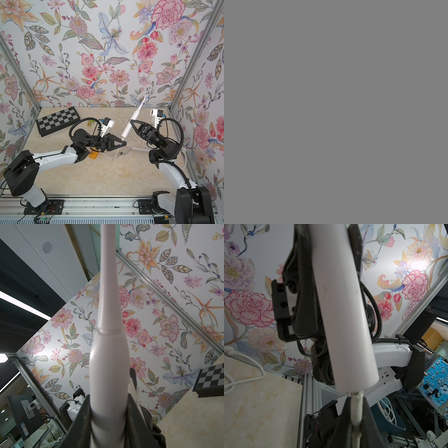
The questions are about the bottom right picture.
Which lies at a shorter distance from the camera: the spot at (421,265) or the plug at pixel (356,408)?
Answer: the plug at pixel (356,408)
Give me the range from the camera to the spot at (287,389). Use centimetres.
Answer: approximately 53.5 cm
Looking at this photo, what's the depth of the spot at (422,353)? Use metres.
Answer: approximately 0.281 m
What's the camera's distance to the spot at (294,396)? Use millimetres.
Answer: approximately 526 mm
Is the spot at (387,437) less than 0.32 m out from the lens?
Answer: no
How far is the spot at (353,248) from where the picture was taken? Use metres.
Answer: approximately 0.068 m
